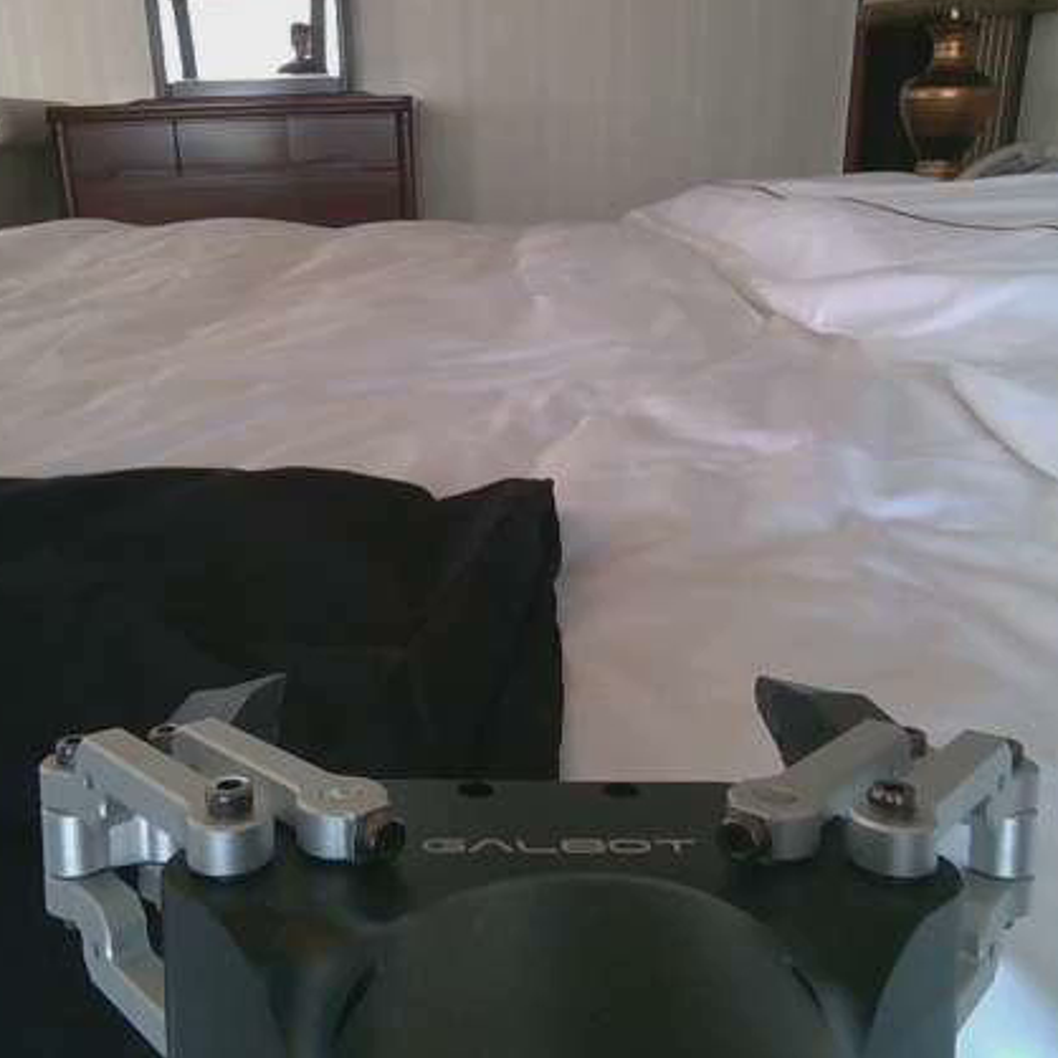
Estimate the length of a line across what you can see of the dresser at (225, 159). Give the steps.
True span: about 114.0 cm
Edges: (59, 159), (413, 159)
Apparent span = 413 - 59 = 354 px
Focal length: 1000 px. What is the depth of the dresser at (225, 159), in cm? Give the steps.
Distance from the camera = focal length * true span / apparent span = 1000 * 114.0 / 354 = 322.0 cm
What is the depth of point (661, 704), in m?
0.327
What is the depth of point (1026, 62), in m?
2.437
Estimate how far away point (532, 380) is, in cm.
68.6
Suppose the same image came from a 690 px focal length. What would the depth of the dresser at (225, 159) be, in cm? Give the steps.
Distance from the camera = focal length * true span / apparent span = 690 * 114.0 / 354 = 222.2 cm
